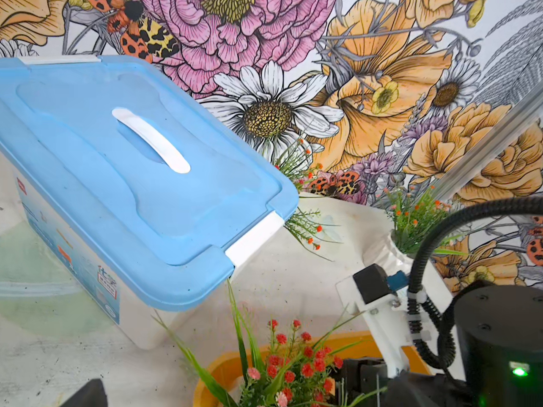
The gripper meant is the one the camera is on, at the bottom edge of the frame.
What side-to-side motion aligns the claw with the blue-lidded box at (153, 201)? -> left by 0.090 m
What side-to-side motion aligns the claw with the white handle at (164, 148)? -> left by 0.094 m
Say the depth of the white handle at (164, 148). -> ~0.314 m
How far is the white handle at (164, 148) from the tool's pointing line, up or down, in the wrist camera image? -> up by 0.025 m
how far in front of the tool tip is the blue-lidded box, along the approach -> ~0.187 m
